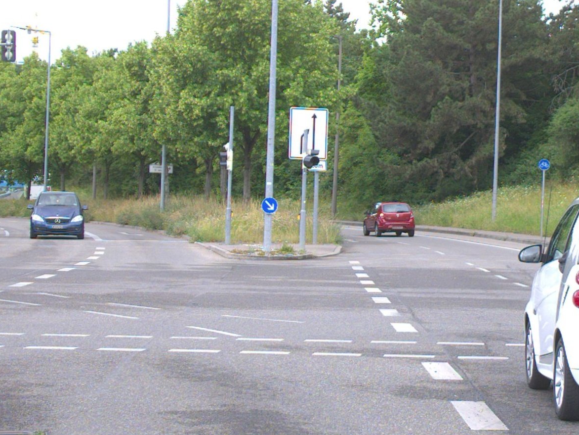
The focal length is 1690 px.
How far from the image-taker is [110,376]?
1395 centimetres

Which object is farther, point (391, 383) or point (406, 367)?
point (406, 367)

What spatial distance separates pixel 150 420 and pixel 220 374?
9.04ft

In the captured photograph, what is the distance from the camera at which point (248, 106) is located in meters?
61.2

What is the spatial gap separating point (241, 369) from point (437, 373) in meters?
1.70

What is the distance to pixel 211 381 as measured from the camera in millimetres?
13669

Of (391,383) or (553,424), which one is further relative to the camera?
(391,383)

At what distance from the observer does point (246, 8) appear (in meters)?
63.4

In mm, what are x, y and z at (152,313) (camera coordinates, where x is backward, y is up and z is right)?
(-22341, -1251, -1805)

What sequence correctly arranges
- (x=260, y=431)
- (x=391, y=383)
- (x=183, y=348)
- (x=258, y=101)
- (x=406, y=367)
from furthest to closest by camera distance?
(x=258, y=101) → (x=183, y=348) → (x=406, y=367) → (x=391, y=383) → (x=260, y=431)

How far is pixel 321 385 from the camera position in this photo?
13.5 m

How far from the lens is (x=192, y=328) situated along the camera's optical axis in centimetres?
1958

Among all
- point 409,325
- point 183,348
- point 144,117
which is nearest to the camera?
point 183,348

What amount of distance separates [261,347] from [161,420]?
5539mm

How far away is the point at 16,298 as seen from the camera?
84.0 feet

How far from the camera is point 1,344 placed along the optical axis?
1712 centimetres

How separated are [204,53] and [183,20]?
11.6 m

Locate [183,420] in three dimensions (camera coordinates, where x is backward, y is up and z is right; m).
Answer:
(-11.25, -1.33, -0.70)

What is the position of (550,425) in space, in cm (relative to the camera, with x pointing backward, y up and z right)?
(-1119, -137, 173)

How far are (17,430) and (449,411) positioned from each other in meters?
3.08

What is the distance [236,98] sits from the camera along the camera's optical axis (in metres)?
61.0

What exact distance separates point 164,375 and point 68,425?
2866mm

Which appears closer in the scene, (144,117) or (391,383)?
(391,383)
